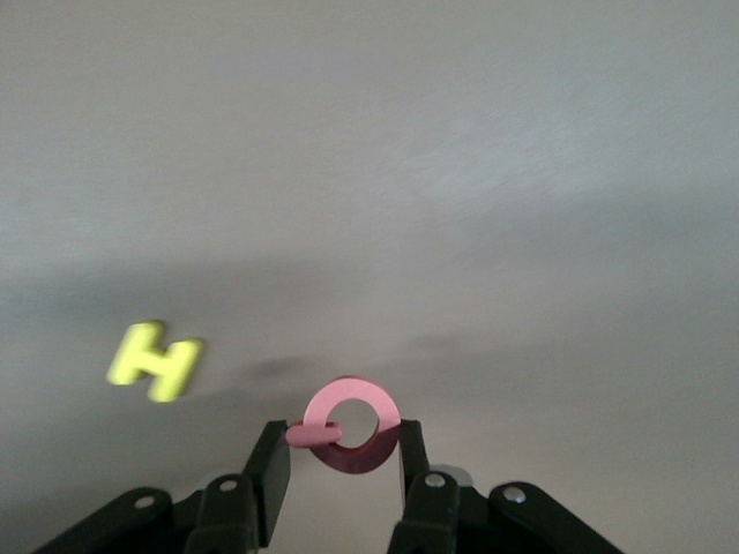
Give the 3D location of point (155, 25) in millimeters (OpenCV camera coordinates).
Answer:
(-99, -116, 202)

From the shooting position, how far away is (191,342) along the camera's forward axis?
8.47 inches

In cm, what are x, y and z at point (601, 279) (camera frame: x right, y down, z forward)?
(12.1, 0.1, 23.4)

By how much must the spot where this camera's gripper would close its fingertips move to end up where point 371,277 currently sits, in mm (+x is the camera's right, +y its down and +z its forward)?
(10, -60, 59)

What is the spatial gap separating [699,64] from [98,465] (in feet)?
1.199

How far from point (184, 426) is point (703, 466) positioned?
0.287 m

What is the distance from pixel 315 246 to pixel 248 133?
6.2 cm

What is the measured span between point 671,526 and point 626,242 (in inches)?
6.59

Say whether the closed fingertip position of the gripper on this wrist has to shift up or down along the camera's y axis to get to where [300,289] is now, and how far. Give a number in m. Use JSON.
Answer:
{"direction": "up", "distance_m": 0.055}

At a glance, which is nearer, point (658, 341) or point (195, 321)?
point (195, 321)

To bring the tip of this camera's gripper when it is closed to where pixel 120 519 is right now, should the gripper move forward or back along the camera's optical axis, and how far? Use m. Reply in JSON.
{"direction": "back", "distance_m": 0.064}

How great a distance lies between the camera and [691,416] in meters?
0.248

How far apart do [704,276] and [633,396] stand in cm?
7.6

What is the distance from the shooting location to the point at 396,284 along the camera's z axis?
22.4cm

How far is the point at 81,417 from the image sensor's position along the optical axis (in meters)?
0.217

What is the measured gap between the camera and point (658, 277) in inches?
9.33

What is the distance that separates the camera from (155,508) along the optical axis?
0.105 meters

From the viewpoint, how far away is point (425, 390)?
232 millimetres

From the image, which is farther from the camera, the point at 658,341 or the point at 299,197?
the point at 658,341

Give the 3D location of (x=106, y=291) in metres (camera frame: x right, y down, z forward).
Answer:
(-0.127, 0.006, 0.212)

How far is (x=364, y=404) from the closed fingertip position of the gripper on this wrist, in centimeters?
6.6

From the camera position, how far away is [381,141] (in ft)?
0.710

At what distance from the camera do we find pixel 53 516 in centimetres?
22.1

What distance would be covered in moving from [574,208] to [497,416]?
0.380 feet

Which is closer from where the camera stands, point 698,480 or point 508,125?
point 508,125
